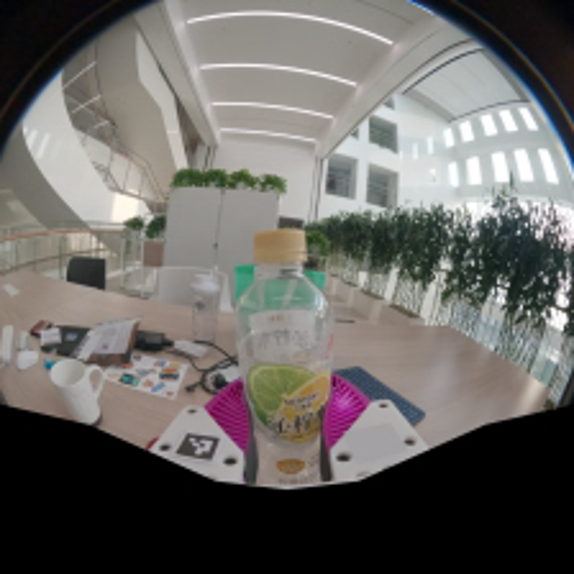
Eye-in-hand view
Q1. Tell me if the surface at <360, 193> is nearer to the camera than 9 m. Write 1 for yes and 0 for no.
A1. 1

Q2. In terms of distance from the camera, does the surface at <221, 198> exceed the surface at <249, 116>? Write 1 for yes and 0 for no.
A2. 0

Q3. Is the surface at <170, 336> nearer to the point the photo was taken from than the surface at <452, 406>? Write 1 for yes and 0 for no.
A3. 0

